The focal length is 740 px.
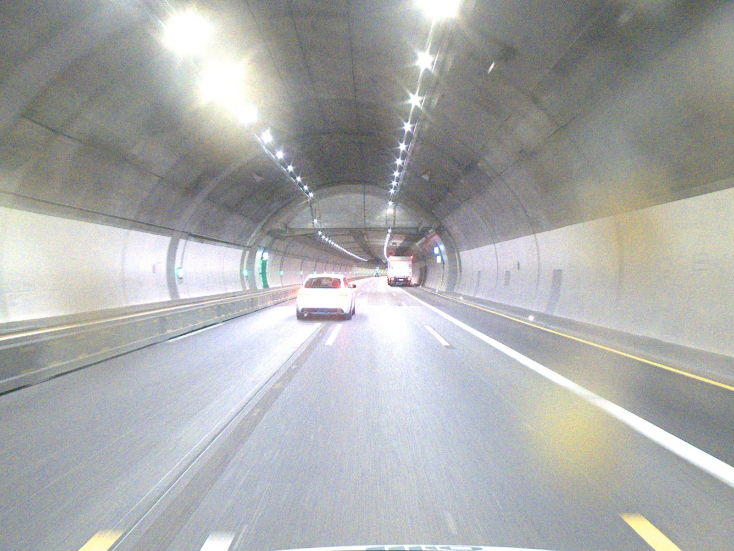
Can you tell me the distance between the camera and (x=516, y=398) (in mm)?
9196

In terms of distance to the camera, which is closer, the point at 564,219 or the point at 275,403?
the point at 275,403

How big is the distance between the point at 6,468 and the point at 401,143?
106 ft

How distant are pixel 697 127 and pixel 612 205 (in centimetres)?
634

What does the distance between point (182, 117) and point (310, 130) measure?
35.6 ft

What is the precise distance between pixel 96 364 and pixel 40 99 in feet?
29.2

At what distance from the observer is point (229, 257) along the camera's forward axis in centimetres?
5149

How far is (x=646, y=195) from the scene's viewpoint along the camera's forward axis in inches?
697

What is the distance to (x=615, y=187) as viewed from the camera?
19412 mm

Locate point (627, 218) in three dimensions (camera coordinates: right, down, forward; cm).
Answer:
(686, -142, 1931)

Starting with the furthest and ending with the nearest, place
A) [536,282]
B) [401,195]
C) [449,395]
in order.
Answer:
[401,195], [536,282], [449,395]

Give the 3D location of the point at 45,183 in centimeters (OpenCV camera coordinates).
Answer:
(-911, -248, 2119)

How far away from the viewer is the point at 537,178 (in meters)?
25.7

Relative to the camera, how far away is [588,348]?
15461 mm

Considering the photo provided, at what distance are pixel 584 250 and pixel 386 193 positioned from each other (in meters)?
36.8

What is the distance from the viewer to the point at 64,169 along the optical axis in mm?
21912

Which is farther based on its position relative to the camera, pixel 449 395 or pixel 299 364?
pixel 299 364

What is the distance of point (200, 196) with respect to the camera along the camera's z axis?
37.1 meters

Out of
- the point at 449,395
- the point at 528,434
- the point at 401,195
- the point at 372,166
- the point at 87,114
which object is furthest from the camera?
the point at 401,195

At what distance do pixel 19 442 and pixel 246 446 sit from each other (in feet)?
6.62

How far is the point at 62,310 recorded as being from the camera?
23671 mm

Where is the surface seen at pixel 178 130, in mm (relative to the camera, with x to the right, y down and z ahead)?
(-6811, -4973, 26863)

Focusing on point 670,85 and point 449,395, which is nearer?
point 449,395
